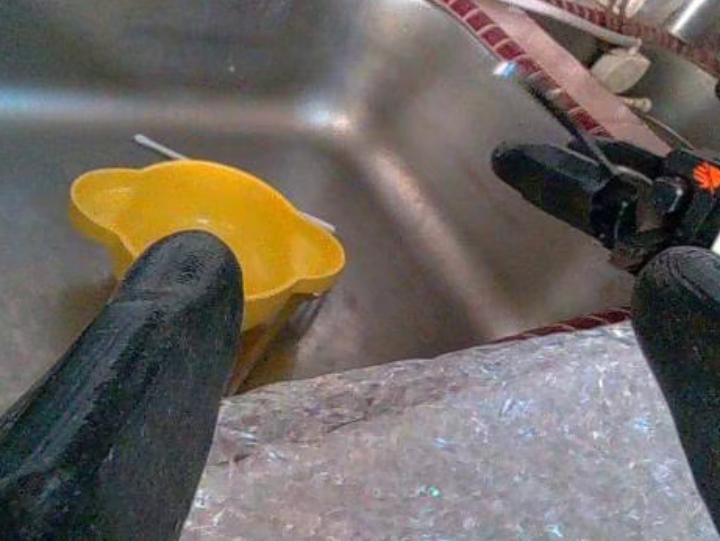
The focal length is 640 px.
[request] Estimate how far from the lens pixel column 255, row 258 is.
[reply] 0.361m
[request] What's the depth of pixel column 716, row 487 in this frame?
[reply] 0.079m
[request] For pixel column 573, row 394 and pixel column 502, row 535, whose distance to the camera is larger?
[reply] pixel column 573, row 394
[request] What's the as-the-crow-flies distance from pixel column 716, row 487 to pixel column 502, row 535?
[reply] 0.062m
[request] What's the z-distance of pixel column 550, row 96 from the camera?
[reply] 0.402m
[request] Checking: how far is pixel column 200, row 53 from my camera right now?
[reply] 0.422m
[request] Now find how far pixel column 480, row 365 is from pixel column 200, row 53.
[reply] 0.341m
